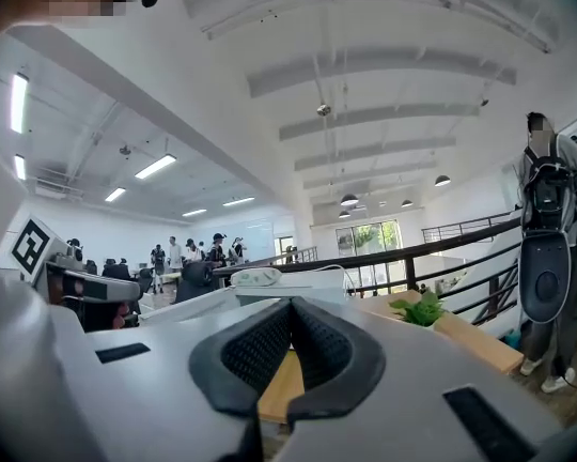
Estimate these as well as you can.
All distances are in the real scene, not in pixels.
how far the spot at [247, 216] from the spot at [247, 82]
Roughly 4.45 m
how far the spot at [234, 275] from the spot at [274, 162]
Roughly 2.90 m
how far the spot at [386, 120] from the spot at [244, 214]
Roughly 5.30 m
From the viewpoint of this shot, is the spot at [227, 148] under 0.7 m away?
No
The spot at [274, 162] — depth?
Roughly 3.08 m
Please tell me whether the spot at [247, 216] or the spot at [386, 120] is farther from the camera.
The spot at [247, 216]
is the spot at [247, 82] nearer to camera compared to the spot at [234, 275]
No
